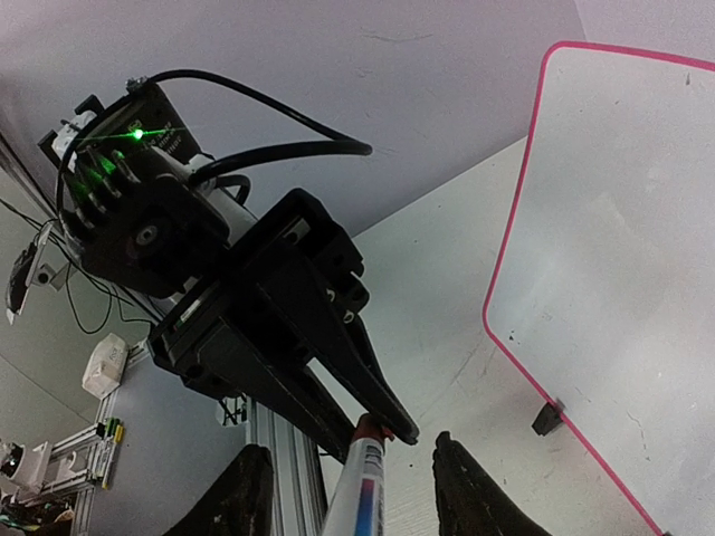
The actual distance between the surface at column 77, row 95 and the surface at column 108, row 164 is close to 0.635 m.
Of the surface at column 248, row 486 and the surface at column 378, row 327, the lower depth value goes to the surface at column 248, row 486.
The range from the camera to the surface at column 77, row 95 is 0.496 m.
